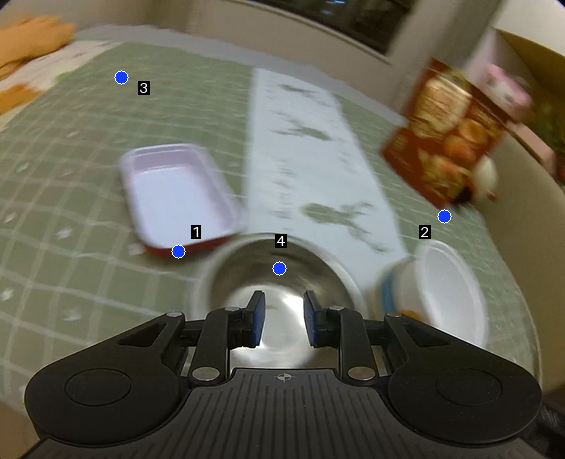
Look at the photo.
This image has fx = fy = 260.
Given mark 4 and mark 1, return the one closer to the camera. Mark 1, by the look of it.
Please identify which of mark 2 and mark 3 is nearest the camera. Mark 3 is nearer the lens.
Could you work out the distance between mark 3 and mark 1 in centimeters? approx 56.5 cm
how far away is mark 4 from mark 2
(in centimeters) The distance is about 57.0 cm.
